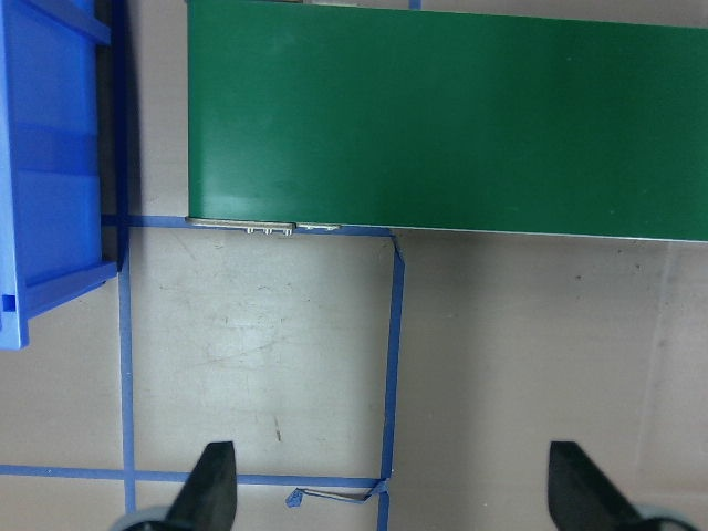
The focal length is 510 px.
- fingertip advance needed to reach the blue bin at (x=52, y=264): 8.1 in.
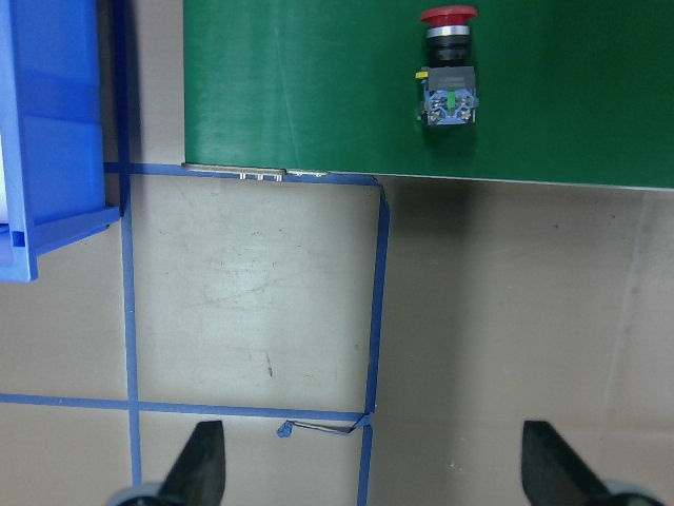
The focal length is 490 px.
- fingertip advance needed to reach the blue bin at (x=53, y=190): 8.2 in.
